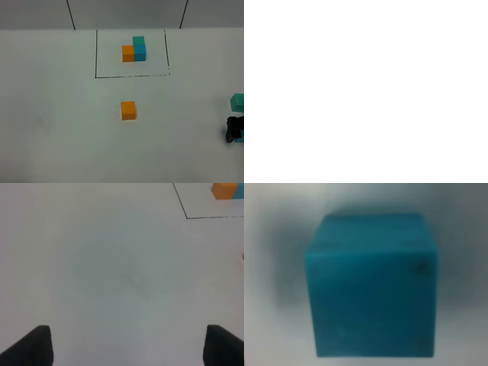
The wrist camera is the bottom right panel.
> Say how the jaws should travel, in their own frame, to arrive at the blue cube seen at (371,287).
Options: right by 1 millimeter, up by 29 millimeters, back by 13 millimeters | right by 1 millimeter, down by 29 millimeters, back by 13 millimeters
right by 1 millimeter, up by 29 millimeters, back by 13 millimeters
